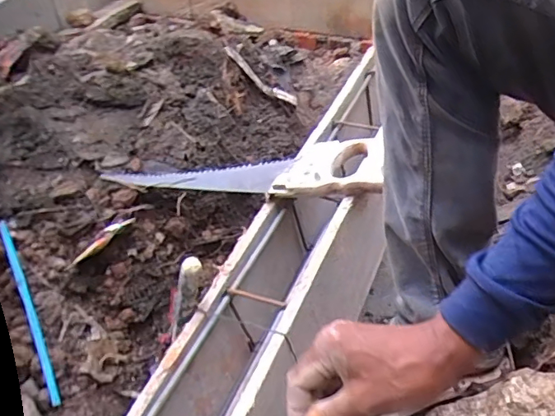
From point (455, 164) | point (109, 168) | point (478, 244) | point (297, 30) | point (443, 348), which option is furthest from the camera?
point (297, 30)

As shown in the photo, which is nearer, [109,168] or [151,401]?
[151,401]

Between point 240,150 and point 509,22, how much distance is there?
1.860ft

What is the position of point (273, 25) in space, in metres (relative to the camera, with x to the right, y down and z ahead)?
(-0.009, -0.463, 1.309)

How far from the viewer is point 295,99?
1074 mm

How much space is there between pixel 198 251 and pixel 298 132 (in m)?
0.374

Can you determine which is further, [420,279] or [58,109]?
[58,109]

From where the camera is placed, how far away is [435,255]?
54.0cm

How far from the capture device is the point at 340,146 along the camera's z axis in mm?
691

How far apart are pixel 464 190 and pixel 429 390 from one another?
213 mm

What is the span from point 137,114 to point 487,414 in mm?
643

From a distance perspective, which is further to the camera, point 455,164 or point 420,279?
point 420,279

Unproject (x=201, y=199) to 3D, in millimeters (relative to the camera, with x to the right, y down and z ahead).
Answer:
(-115, -13, 772)

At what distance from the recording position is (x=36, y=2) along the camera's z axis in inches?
53.16

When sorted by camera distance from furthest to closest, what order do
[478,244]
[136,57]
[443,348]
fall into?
[136,57]
[478,244]
[443,348]

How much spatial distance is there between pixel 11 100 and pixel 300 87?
0.575 metres

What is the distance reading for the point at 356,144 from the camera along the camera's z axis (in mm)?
687

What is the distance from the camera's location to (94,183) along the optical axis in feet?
2.441

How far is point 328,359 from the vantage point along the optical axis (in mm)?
394

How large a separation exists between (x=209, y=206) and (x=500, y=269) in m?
0.494

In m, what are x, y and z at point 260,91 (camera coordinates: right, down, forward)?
(-0.033, -0.231, 1.018)

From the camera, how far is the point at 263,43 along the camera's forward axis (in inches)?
45.56

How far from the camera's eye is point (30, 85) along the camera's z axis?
0.891m
